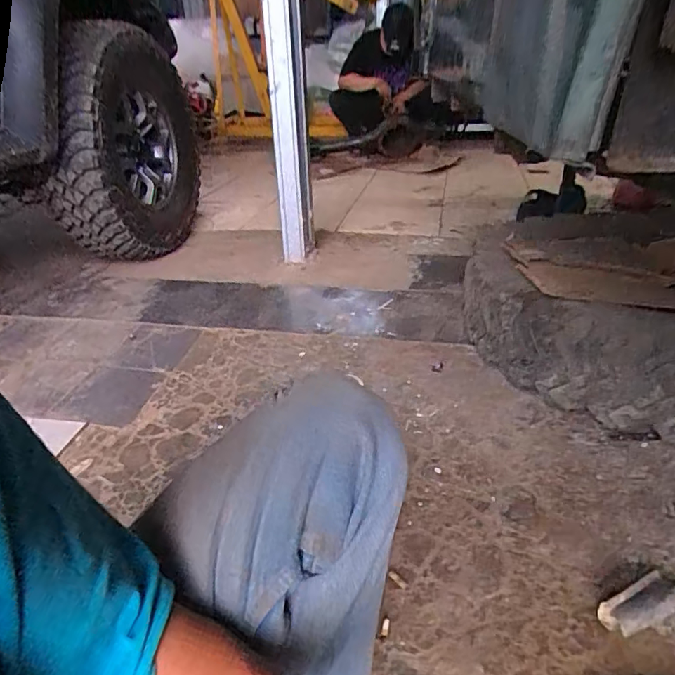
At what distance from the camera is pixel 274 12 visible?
126.4 centimetres

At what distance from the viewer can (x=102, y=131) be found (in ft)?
4.034

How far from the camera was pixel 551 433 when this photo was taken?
955 millimetres

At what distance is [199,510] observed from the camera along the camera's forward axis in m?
0.362

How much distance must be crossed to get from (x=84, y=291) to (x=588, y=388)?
1.291 metres

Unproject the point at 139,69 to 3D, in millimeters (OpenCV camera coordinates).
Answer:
(-559, -755, 1384)

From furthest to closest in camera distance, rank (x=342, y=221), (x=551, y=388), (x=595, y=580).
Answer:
(x=342, y=221)
(x=551, y=388)
(x=595, y=580)

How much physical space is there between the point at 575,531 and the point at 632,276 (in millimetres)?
589

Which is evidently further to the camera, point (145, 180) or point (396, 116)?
point (396, 116)

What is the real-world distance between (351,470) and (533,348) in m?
0.707

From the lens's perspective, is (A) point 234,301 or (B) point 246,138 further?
(B) point 246,138

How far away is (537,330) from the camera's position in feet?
3.009

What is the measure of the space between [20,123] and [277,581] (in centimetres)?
115.5

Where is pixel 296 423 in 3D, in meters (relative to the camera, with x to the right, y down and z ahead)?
(-0.030, 0.063, 0.360)

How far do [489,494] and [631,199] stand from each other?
2.796 ft

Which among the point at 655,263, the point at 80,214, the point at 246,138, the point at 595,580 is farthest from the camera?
the point at 246,138

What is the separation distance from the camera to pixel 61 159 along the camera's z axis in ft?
3.941

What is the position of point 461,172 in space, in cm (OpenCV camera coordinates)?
(65.3, -87.2, 259.6)

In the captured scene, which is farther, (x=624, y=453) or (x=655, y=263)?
(x=655, y=263)

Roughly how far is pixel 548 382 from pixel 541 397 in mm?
71

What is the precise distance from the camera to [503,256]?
107.2 centimetres

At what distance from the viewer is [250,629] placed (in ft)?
1.100

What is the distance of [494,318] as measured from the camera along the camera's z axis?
1.021 m
